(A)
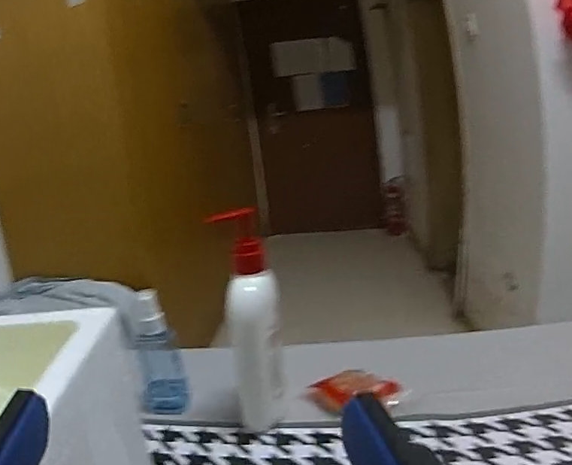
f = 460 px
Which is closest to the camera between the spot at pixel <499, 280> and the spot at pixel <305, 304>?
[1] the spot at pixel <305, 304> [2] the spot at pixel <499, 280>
2
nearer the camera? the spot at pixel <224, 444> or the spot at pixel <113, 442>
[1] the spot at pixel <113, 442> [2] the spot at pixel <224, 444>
1
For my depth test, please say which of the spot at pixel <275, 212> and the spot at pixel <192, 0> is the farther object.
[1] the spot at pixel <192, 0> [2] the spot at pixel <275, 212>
2
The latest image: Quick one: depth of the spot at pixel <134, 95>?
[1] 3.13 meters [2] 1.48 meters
2
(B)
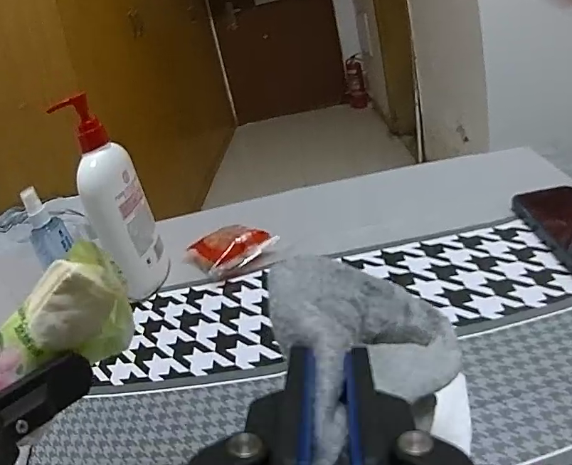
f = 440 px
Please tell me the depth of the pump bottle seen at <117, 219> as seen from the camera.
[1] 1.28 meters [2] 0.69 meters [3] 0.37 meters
3
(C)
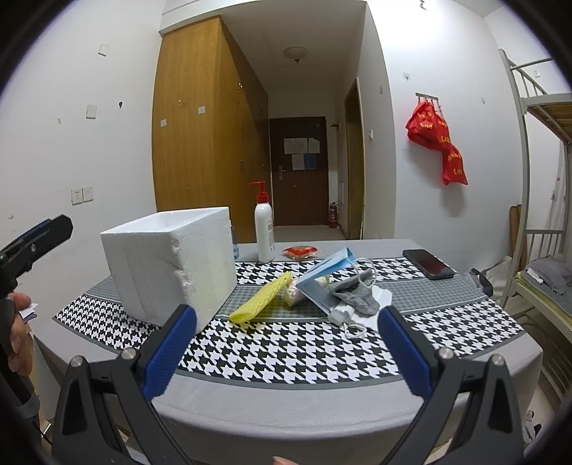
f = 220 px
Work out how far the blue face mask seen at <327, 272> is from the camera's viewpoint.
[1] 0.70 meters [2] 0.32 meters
2
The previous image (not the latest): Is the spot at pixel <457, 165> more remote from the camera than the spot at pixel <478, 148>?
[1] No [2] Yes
1
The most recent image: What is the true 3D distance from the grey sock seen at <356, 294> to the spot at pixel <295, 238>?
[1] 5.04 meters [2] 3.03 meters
2
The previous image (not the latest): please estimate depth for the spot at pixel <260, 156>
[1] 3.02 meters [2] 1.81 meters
1
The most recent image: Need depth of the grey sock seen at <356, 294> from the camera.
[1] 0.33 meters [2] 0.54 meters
1
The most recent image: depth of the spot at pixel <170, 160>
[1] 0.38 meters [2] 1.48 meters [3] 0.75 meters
2
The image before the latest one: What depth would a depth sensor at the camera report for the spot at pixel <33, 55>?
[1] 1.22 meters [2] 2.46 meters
1
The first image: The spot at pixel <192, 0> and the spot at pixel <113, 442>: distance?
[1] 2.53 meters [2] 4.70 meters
1
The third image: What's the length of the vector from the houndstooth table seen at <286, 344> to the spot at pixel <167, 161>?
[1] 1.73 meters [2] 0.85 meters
1
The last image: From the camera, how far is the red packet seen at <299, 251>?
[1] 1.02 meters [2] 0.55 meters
2
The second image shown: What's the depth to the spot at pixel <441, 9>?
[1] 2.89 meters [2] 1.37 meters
2
